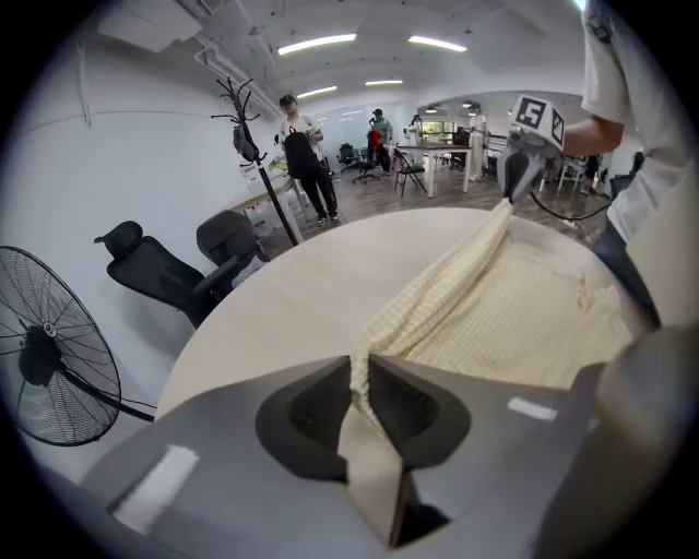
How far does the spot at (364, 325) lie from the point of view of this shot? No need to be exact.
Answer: That's 20 cm.
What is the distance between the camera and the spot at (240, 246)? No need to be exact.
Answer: The camera is 104 cm from the spot at (240, 246).
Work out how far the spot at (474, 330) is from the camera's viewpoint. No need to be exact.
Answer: Somewhere near 16 cm.
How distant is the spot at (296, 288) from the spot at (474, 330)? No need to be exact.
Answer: Best guess: 27 cm.
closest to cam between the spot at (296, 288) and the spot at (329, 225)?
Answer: Closer: the spot at (296, 288)
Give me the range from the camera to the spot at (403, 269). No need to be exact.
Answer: I'd say 26 cm.
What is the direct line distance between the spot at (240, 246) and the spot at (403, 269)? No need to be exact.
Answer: It's about 121 cm.
